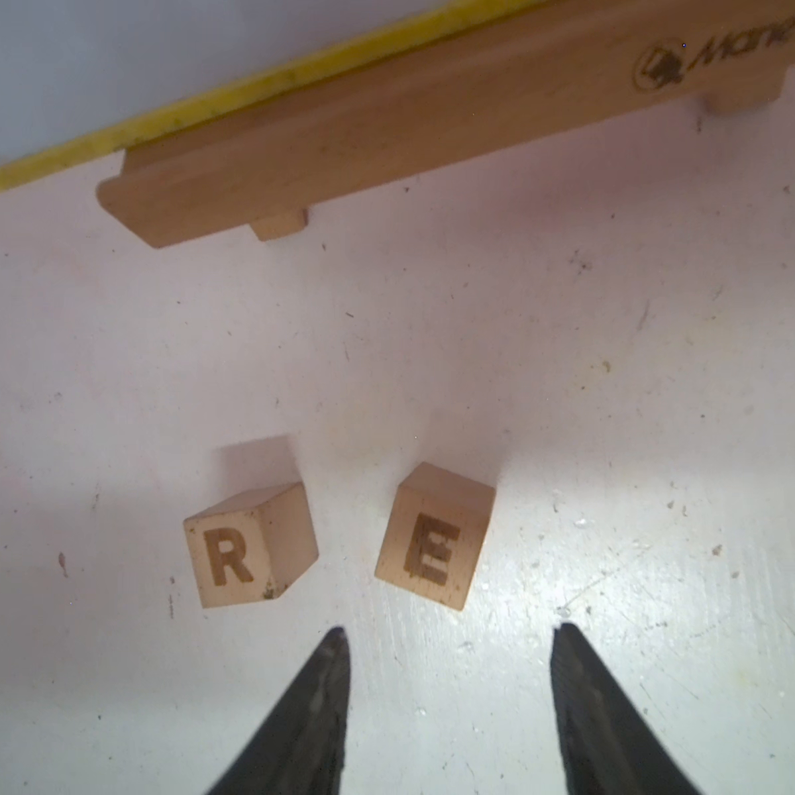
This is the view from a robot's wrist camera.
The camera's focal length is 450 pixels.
How should the jaws travel relative to themselves to get to the wooden stand at column 577, row 61? Tell me briefly.
Answer: Shift 2.5 centimeters right, 10.5 centimeters up and 5.4 centimeters forward.
Along the approach vector, what's the offset from the TCP to the small light-wood cube at column 250, row 539? Tell me briefly.
Answer: 5.1 centimeters ahead.
What is the lateral distance, with direction, from the gripper tips to the small light-wood cube at column 250, row 539? Tell me briefly.
Answer: About 7.1 centimeters left.
